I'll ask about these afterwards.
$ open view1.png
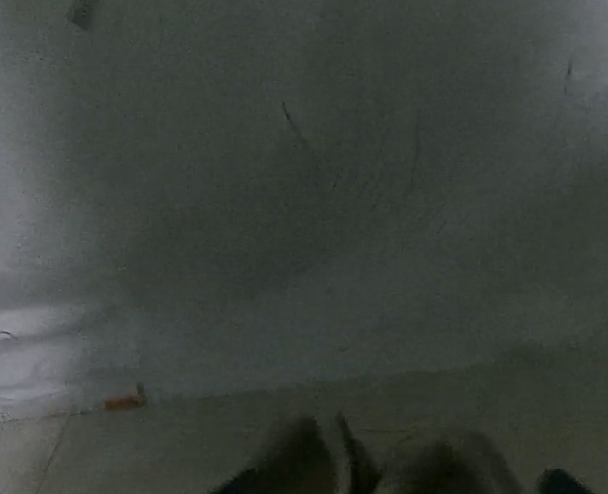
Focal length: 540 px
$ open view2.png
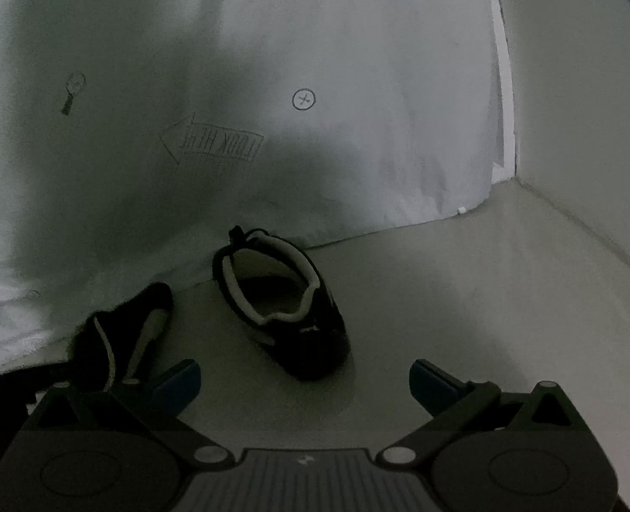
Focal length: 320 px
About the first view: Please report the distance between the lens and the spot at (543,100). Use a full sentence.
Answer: The depth at the spot at (543,100) is 0.280m.
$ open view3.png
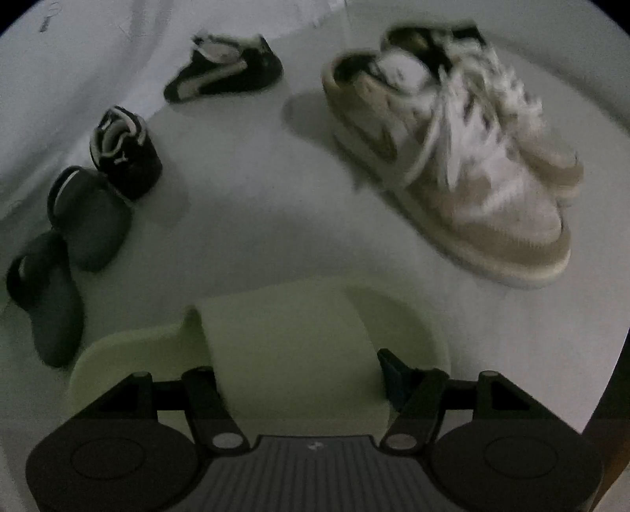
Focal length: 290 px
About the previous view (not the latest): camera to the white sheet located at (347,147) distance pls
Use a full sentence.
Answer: From the lens, the white sheet located at (347,147) is about 0.383m away.
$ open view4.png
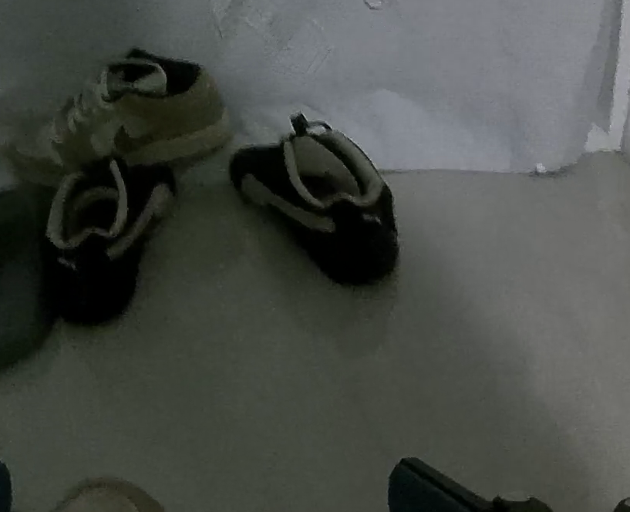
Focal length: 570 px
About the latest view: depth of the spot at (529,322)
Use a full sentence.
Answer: The camera is separated from the spot at (529,322) by 0.413m.
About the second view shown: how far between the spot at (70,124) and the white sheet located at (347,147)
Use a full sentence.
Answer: The real-world distance between the spot at (70,124) and the white sheet located at (347,147) is approximately 0.348m.
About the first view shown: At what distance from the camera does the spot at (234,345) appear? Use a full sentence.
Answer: The spot at (234,345) sits 0.439m from the camera.
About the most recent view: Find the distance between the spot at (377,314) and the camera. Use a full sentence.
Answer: The distance from the camera to the spot at (377,314) is 0.425m.
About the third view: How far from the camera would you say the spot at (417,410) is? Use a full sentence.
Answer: The distance from the camera to the spot at (417,410) is 0.068m.
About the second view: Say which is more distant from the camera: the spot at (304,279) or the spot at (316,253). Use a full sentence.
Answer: From the camera's viewpoint, the farther of the spot at (304,279) and the spot at (316,253) is the spot at (316,253).
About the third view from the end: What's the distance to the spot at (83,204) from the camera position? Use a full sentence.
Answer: The depth at the spot at (83,204) is 0.335m.
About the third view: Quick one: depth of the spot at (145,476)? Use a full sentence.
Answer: The spot at (145,476) appears at a camera distance of 0.038m.
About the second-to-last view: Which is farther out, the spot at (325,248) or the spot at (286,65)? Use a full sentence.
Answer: Of the spot at (325,248) and the spot at (286,65), the one sitting further away is the spot at (286,65).
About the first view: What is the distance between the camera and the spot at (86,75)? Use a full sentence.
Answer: From where the picture was taken, the spot at (86,75) is about 0.308m away.
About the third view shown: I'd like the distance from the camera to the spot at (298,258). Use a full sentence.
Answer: The camera sees the spot at (298,258) at a depth of 0.243m.
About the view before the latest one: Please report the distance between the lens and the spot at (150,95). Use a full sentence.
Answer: From where the picture was taken, the spot at (150,95) is about 0.410m away.
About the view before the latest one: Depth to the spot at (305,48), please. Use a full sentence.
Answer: The range from the camera to the spot at (305,48) is 0.416m.
